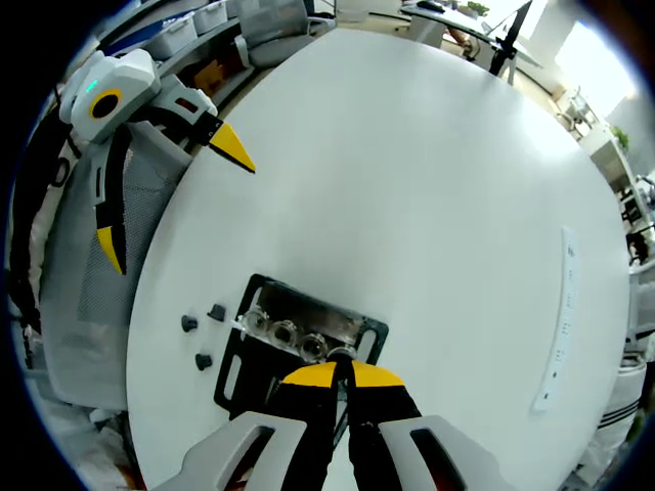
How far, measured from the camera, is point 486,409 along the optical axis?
16.7 centimetres

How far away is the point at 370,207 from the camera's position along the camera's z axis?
21.8 centimetres

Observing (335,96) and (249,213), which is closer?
(249,213)

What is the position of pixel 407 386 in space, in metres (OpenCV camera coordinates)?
(0.069, 0.125, 0.180)

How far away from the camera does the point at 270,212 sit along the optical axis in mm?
219

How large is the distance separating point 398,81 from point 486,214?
27.2cm

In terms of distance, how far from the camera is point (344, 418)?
163 millimetres

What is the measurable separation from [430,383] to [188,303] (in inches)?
10.75

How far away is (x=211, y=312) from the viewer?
0.18 meters

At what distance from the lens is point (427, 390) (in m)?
0.18

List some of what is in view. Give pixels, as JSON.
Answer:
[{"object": "small dark rubber stopper", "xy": [344, 355]}]

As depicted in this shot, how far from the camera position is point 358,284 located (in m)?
0.20

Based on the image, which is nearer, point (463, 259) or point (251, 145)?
point (463, 259)

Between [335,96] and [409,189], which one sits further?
[335,96]

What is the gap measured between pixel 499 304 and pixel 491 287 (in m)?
0.02

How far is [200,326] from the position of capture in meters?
0.19

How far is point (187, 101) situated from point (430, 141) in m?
0.28

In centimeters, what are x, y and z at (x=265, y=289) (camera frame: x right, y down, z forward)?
(-5.6, 2.4, 16.0)
